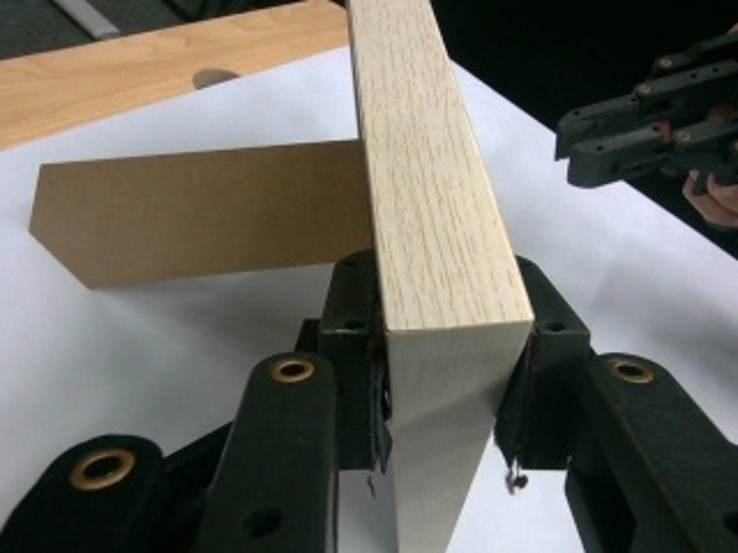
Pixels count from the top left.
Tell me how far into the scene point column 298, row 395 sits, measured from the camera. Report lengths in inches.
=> 2.7
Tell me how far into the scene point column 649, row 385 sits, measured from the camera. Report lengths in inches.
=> 2.6
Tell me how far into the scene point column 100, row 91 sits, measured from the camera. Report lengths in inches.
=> 14.3
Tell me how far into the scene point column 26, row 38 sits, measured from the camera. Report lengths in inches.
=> 47.5
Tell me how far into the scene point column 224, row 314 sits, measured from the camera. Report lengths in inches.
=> 10.5
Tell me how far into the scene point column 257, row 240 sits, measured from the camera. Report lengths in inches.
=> 9.3
